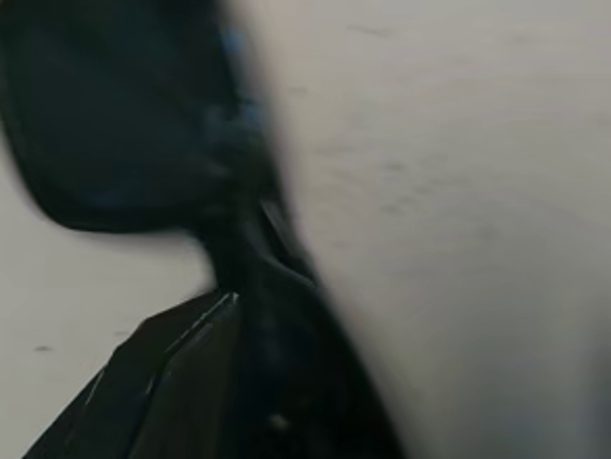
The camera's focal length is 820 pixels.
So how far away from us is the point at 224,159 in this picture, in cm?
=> about 15.4 cm
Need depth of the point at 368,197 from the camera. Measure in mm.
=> about 172 mm
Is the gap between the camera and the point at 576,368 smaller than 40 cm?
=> yes
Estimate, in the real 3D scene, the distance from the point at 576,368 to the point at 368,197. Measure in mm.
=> about 60 mm
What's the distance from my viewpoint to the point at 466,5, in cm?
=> about 17.3 cm
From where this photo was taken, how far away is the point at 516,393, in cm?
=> about 17.5 cm
